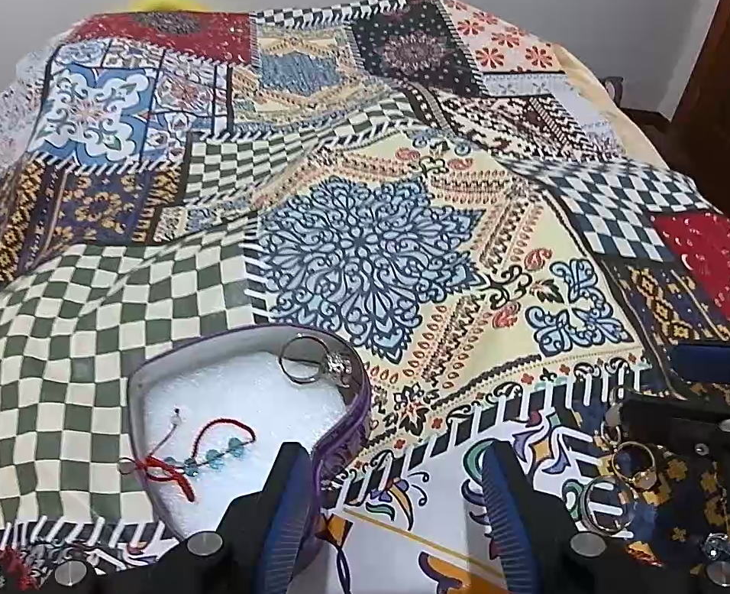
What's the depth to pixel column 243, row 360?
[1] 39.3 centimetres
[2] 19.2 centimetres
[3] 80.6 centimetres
[2]
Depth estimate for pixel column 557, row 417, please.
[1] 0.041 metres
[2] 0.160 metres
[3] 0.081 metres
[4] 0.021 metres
[2]
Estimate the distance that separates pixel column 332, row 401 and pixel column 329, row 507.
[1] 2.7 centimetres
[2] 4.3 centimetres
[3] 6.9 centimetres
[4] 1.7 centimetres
[2]
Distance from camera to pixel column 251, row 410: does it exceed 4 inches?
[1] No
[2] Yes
[2]
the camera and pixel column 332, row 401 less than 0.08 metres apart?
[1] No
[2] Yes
[1]
